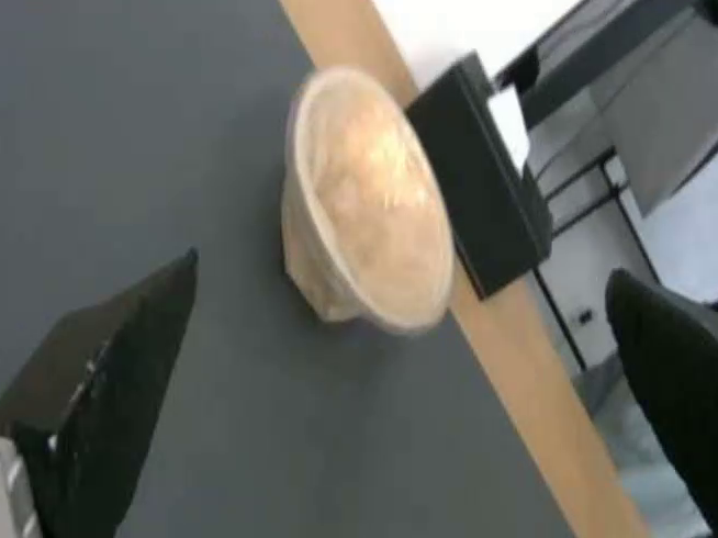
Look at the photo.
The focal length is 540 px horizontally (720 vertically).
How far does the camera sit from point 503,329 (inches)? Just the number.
26.9

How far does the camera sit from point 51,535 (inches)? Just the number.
3.0

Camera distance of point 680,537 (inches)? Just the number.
46.9

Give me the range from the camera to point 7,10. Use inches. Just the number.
10.7

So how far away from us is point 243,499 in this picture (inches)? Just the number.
10.9

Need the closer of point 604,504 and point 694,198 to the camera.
point 604,504

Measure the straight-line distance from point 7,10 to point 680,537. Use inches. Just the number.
55.4

